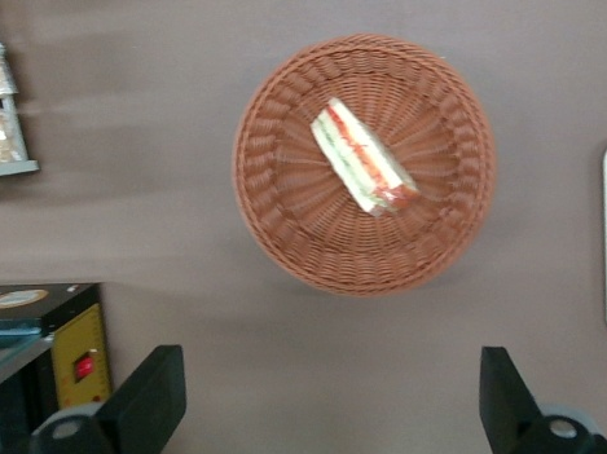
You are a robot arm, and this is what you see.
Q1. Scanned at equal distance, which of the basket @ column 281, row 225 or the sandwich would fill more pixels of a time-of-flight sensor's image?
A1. the basket

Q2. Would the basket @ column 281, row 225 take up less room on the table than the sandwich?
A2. no

